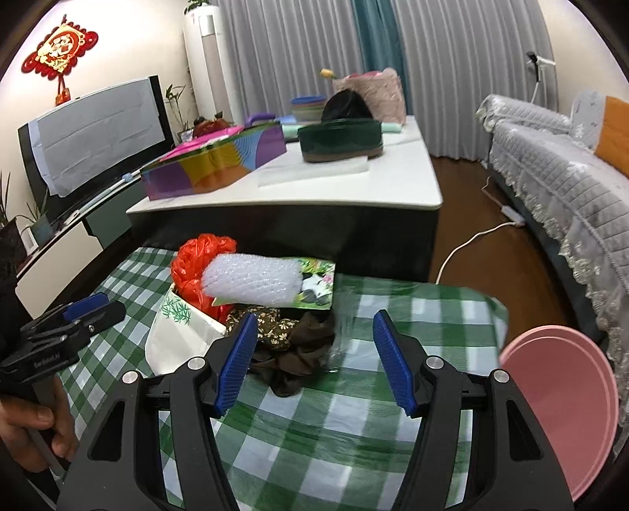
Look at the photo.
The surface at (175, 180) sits 352 mm from the camera.
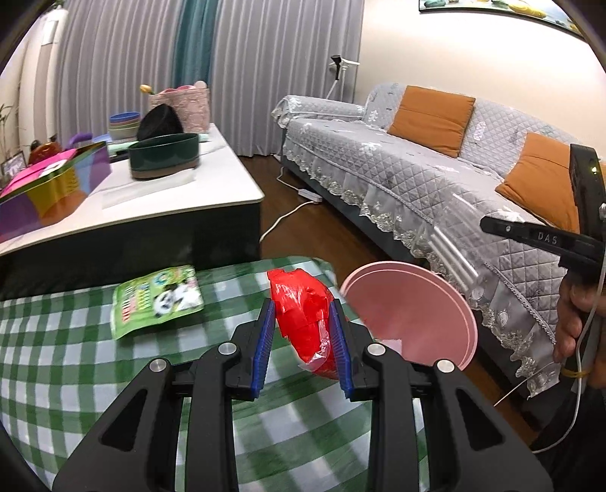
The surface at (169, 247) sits 263 mm from the camera.
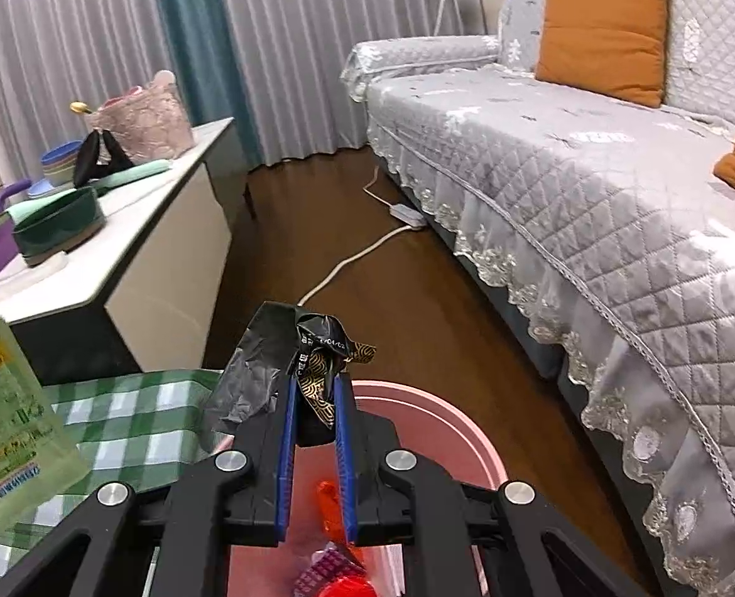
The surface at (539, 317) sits 526 mm from the camera.
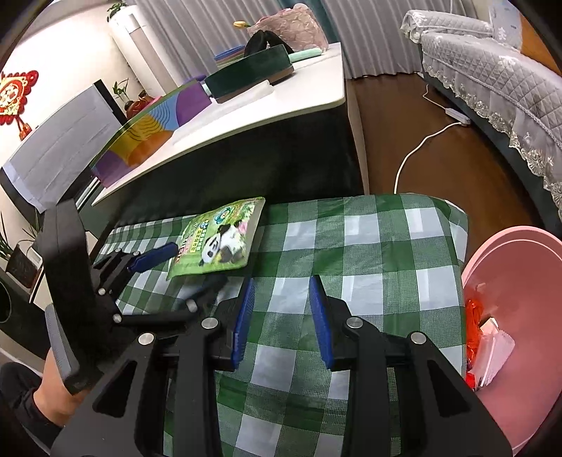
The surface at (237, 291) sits 191 mm from the camera.
